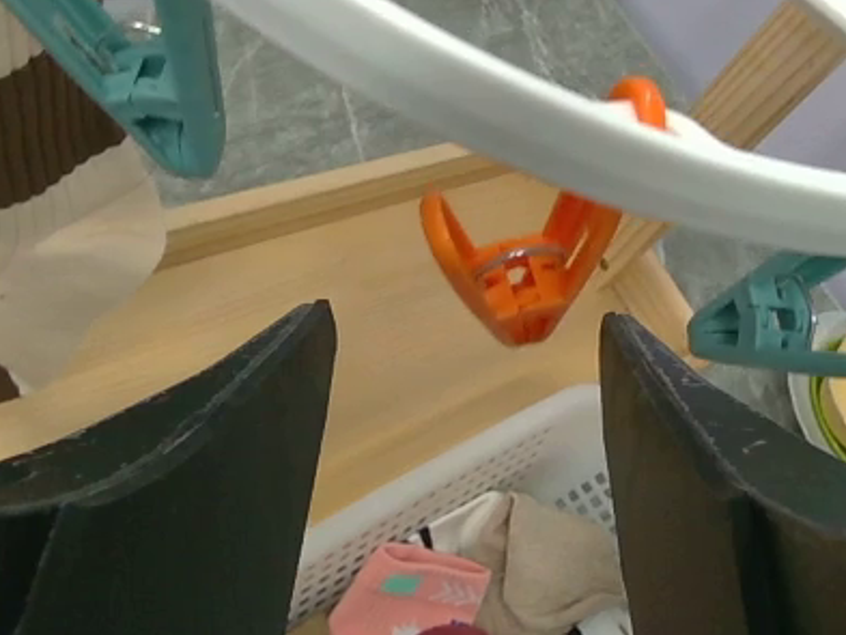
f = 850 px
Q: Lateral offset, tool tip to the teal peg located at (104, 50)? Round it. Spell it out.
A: Left seven centimetres
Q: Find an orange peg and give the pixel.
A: (524, 276)
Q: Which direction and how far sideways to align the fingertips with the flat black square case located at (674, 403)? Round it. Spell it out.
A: Not in frame
